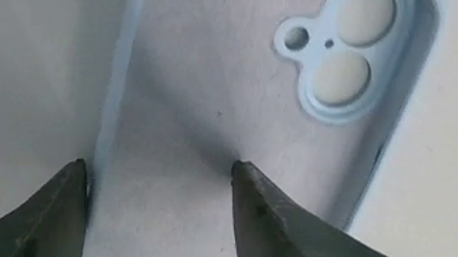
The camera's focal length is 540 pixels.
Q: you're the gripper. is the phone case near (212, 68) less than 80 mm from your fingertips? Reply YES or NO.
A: YES
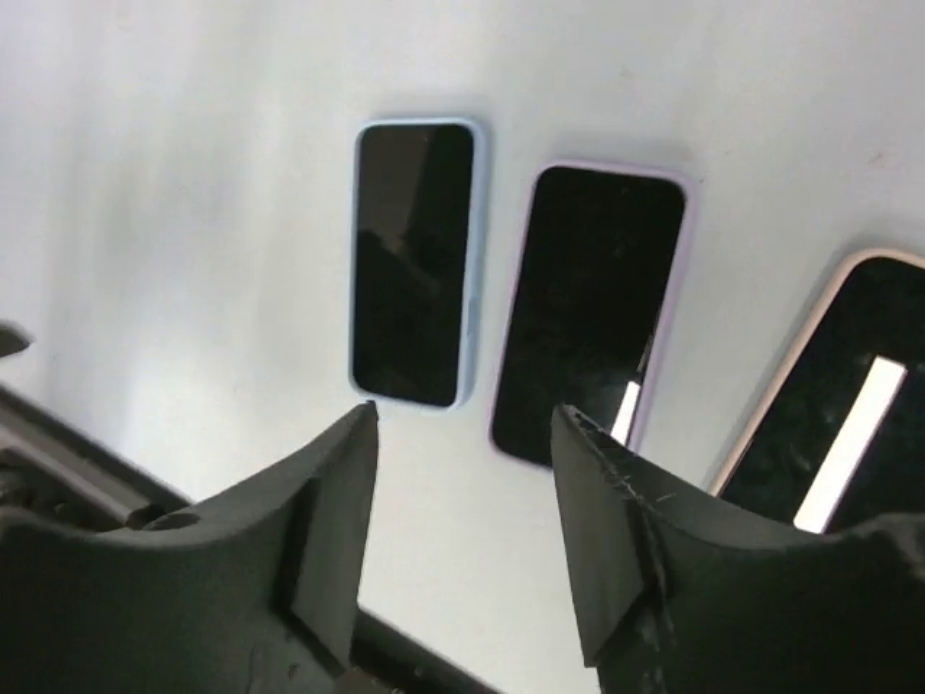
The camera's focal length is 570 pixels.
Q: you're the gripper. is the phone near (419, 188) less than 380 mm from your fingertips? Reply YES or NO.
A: YES
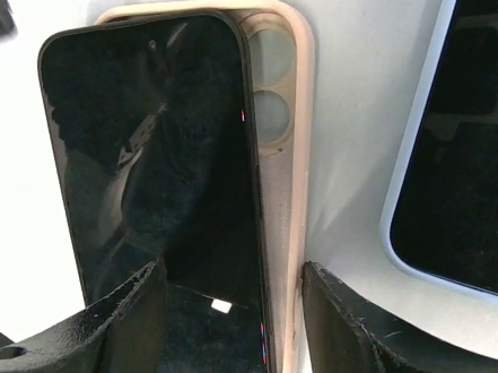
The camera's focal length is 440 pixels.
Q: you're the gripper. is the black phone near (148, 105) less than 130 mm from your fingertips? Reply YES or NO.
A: YES
